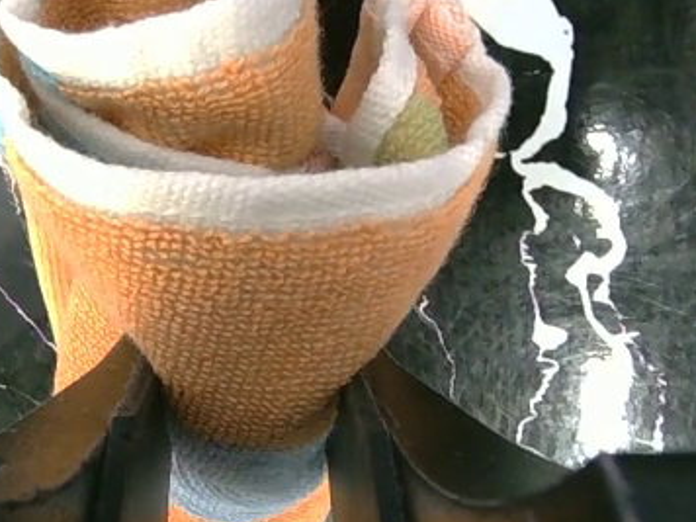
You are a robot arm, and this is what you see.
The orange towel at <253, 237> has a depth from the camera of 8.3 cm.
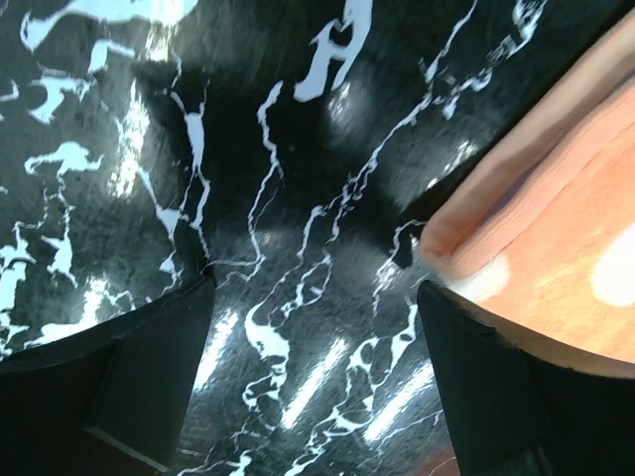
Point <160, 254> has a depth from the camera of 14.2 cm.
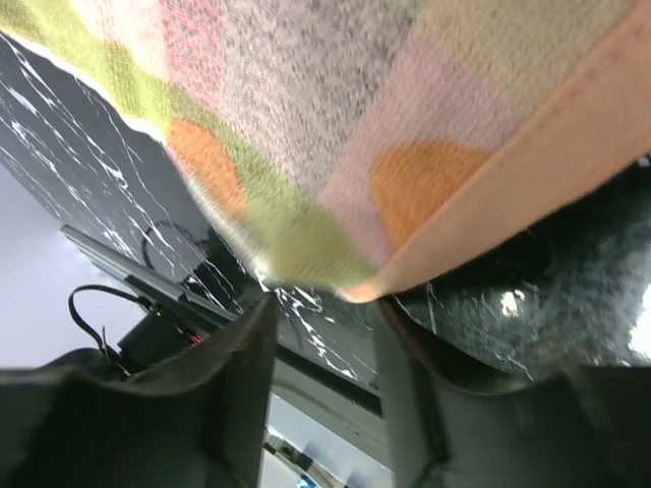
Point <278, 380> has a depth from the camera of 37.8 cm.
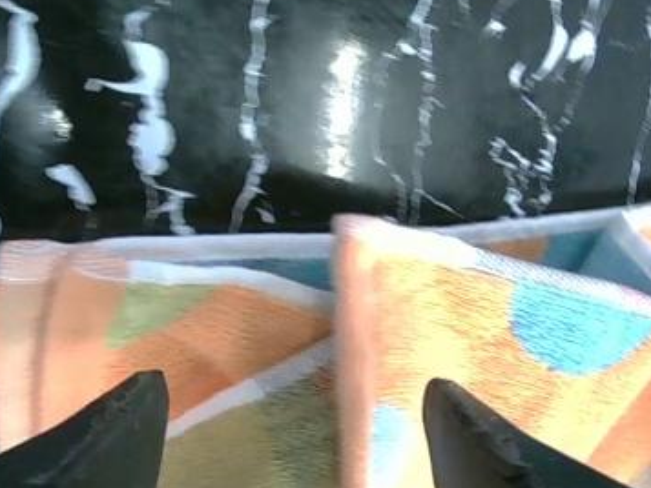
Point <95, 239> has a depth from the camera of 15.8 cm.
